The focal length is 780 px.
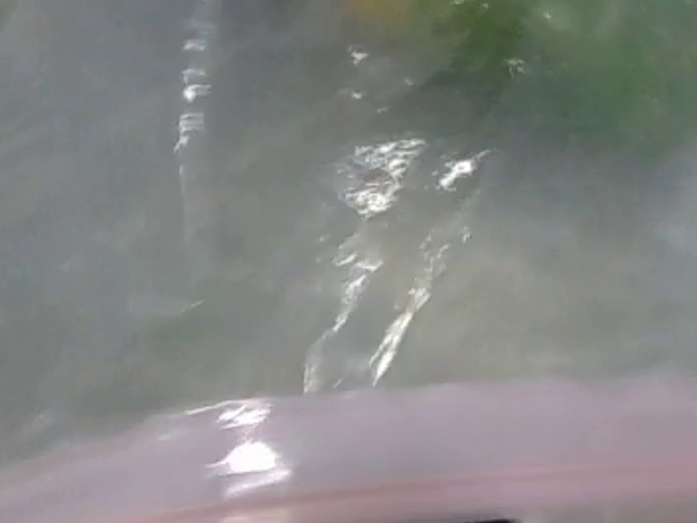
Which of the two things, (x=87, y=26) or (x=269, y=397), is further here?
(x=87, y=26)

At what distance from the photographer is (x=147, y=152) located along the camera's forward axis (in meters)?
0.221

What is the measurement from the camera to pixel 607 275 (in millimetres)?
194

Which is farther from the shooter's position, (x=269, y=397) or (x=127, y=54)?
(x=127, y=54)

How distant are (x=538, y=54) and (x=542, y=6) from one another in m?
0.012

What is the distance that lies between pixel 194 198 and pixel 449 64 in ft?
0.257

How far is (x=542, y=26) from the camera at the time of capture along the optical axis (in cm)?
20.9

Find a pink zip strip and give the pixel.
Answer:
(583, 448)

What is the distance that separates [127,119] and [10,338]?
68 mm

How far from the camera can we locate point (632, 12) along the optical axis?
0.206 m

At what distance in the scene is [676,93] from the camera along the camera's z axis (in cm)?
20.3

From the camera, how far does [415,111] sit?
0.213 m

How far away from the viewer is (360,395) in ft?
0.638

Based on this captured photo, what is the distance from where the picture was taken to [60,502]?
7.57 inches

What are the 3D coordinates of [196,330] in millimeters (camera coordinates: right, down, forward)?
(-40, 18, 206)

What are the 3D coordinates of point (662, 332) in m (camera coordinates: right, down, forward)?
(0.079, 0.018, 0.189)

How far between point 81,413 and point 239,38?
0.366ft

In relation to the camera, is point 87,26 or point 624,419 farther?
point 87,26
